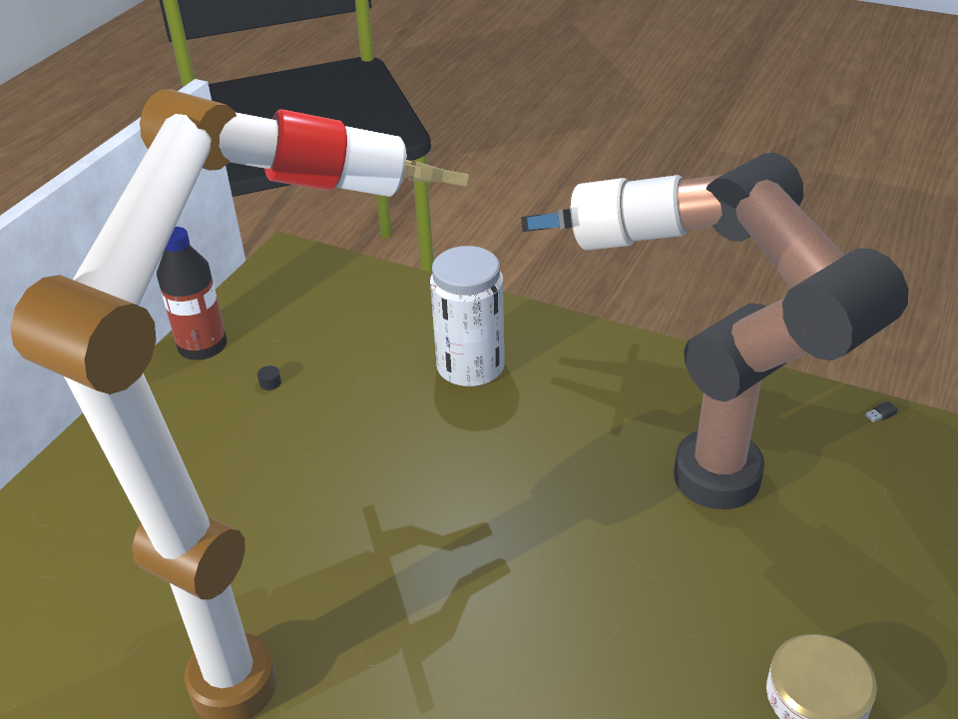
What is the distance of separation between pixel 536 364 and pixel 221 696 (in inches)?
20.77

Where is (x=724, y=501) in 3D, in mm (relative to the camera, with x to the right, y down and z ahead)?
(243, 140, 1064)

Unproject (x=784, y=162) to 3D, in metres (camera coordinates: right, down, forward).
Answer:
(0.301, -0.194, 1.062)

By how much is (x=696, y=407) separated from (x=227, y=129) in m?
0.585

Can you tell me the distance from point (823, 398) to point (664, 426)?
18.5cm

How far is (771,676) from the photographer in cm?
89.9

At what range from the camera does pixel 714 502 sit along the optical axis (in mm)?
1068

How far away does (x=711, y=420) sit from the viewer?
103.0 centimetres

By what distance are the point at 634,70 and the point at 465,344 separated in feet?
7.502

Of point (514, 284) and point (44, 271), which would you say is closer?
point (44, 271)

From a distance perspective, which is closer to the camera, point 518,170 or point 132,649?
point 132,649

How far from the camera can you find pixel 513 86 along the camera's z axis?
3191mm

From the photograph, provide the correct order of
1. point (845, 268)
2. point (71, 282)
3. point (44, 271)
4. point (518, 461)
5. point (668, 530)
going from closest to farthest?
point (71, 282) → point (845, 268) → point (668, 530) → point (518, 461) → point (44, 271)

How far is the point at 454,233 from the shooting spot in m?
2.627

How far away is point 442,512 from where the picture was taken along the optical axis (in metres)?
1.086

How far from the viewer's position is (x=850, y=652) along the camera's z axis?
909mm

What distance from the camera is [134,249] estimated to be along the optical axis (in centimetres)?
70.7
